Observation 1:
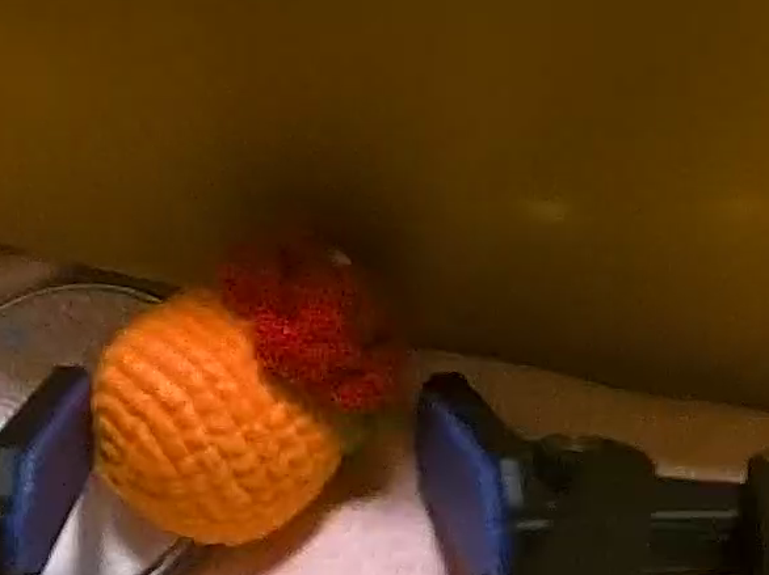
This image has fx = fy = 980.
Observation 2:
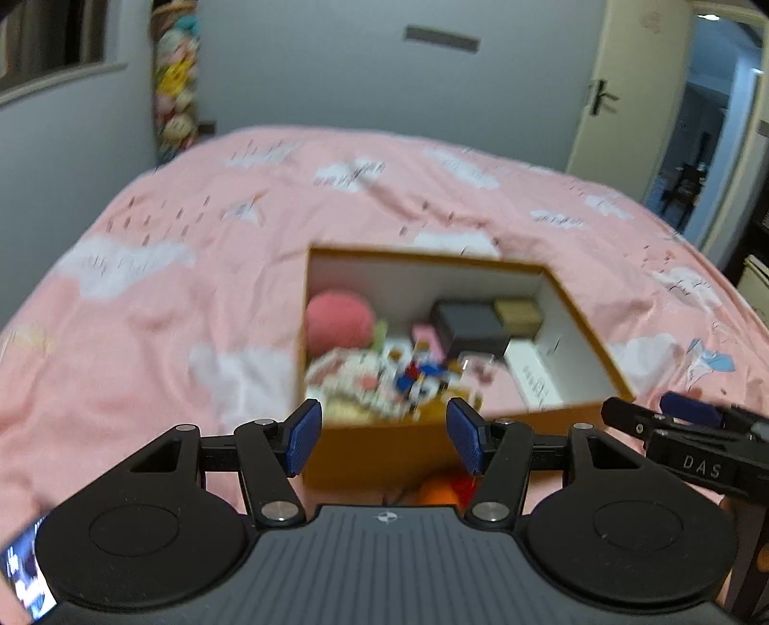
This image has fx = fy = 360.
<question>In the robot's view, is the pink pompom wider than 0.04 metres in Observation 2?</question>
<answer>yes</answer>
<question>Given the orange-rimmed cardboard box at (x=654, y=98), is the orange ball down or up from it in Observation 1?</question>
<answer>down</answer>
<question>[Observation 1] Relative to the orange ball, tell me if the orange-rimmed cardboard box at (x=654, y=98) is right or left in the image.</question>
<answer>right</answer>
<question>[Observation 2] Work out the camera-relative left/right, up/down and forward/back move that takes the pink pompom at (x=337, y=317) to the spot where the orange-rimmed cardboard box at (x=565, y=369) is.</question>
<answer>0.256 metres right, then 0.060 metres down, then 0.019 metres forward</answer>
